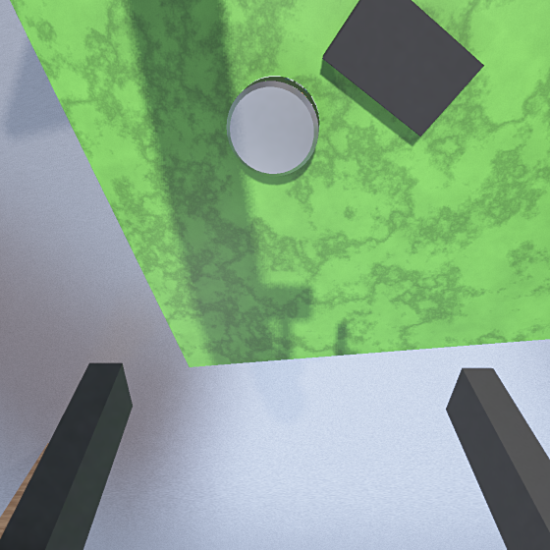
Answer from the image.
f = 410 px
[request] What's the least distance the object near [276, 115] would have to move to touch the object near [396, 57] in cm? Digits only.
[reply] 3.0
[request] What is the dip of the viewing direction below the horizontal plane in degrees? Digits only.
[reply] 55
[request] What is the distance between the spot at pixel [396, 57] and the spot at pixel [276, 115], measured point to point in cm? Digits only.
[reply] 10.8
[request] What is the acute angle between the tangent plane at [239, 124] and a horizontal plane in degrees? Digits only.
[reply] 0
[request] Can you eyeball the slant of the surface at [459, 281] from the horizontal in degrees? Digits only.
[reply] 0
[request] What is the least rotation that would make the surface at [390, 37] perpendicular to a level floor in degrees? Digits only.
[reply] 90
